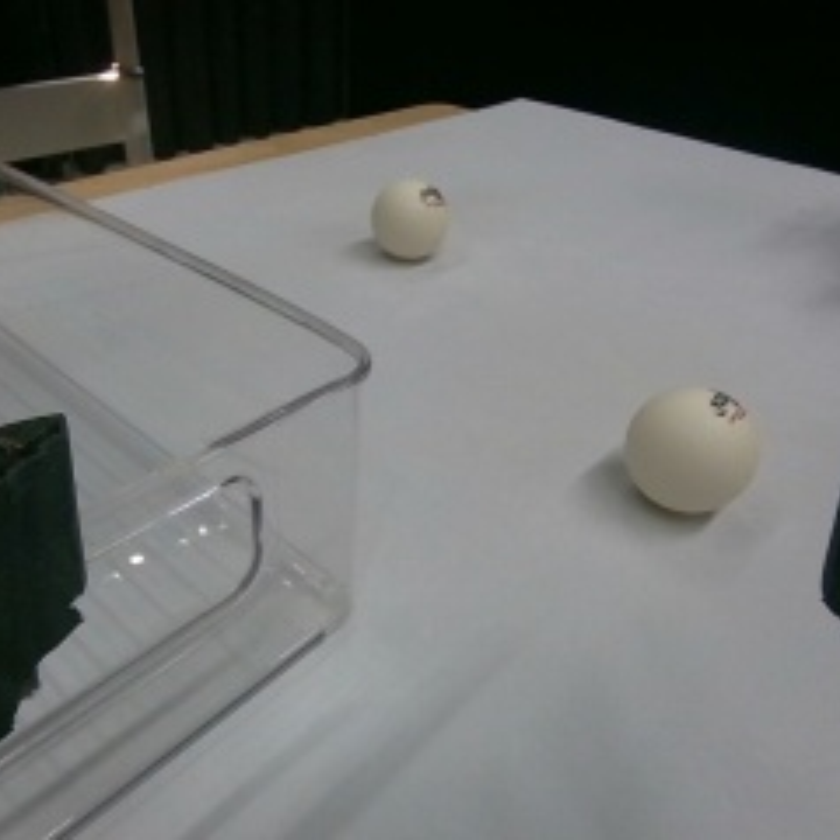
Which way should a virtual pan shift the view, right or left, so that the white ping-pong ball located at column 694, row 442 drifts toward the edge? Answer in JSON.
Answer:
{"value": "left"}
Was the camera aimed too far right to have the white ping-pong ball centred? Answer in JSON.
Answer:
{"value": "no"}
